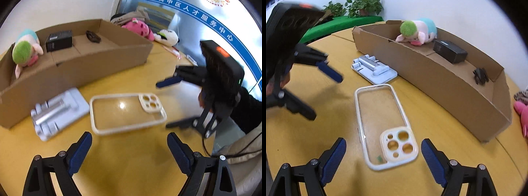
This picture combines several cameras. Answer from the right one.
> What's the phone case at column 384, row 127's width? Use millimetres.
The phone case at column 384, row 127: about 80 millimetres.
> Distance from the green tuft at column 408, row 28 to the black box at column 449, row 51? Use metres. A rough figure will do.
They're about 0.15 metres apart.
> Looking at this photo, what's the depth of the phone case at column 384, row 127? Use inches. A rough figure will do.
Roughly 7 inches.
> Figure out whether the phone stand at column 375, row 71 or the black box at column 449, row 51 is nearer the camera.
The phone stand is in front.
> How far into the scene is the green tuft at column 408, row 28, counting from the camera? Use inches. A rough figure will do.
The green tuft at column 408, row 28 sits about 11 inches away.
